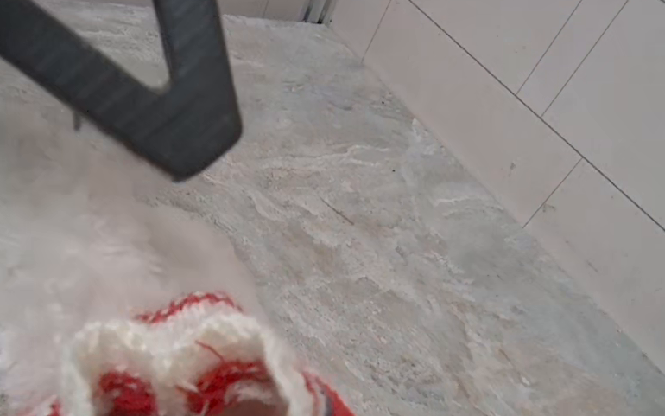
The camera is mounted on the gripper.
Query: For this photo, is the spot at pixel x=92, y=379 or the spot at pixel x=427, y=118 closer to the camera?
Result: The spot at pixel x=92, y=379.
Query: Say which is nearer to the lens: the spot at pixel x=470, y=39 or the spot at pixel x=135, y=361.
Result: The spot at pixel x=135, y=361.
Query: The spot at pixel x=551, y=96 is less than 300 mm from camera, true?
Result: No.
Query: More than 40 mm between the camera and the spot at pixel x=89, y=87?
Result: Yes.
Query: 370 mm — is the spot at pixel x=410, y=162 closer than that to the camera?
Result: No.
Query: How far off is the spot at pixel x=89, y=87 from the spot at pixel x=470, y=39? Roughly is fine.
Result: Around 680 mm.
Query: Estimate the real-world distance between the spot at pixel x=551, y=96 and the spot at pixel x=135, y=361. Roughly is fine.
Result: Around 648 mm.
